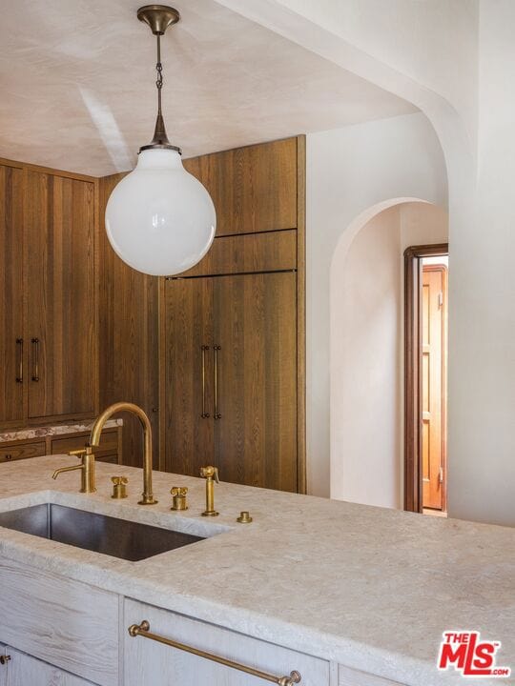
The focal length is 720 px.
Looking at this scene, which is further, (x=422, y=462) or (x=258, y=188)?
(x=422, y=462)

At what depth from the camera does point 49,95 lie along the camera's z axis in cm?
312

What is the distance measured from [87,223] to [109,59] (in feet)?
7.05

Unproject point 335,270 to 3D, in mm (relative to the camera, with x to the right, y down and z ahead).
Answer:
(402, -377, 3717)

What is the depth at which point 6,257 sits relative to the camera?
425 centimetres

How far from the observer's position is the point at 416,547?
1.71 m

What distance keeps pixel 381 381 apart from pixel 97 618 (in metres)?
3.31

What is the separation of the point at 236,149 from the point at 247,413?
4.87 feet

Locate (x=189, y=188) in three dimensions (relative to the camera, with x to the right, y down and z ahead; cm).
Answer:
(-21, -47, 218)

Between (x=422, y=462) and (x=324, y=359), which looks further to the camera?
(x=422, y=462)

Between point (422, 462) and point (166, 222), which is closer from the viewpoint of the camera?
point (166, 222)

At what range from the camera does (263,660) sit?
1.33m

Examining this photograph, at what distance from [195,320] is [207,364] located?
0.28m

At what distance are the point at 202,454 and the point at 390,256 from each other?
1807mm

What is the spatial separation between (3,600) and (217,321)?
97.5 inches

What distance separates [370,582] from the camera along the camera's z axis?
147 cm

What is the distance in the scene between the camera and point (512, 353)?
2.76 metres

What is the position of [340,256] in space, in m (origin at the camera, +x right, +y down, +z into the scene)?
(0.44, -0.45, 3.75)

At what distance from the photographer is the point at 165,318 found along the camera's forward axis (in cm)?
443

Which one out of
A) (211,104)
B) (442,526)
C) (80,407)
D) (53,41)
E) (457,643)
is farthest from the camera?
(80,407)

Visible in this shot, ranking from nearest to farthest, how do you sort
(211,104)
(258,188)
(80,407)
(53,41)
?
(53,41) → (211,104) → (258,188) → (80,407)

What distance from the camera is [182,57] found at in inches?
105

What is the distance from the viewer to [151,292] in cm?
452
